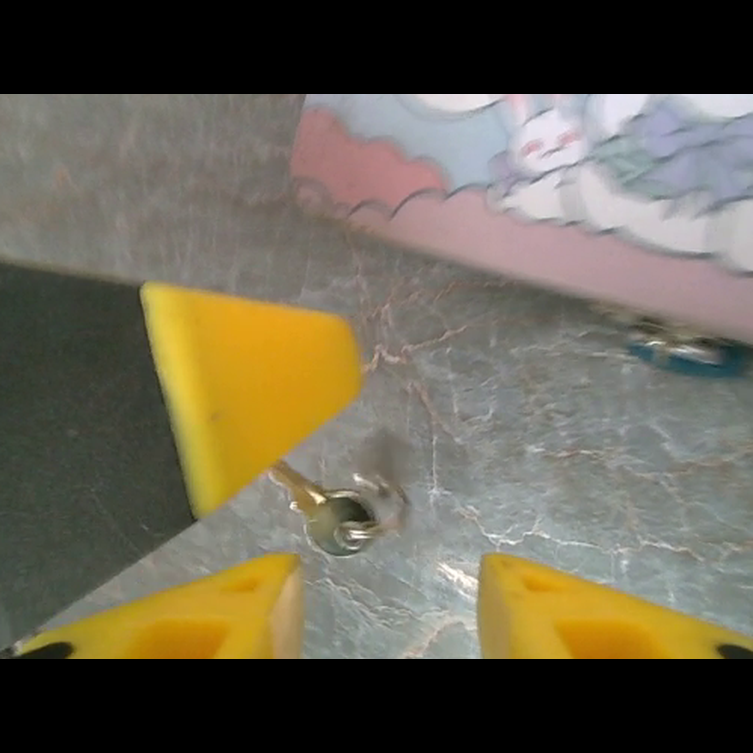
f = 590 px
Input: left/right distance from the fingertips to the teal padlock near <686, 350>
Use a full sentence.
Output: Laterally, the teal padlock near <686, 350> lies away from the gripper tips by 7.9 centimeters right.
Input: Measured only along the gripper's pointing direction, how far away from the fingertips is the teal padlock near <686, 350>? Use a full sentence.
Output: The along-axis distance from the fingertips to the teal padlock near <686, 350> works out to 7.4 centimeters.
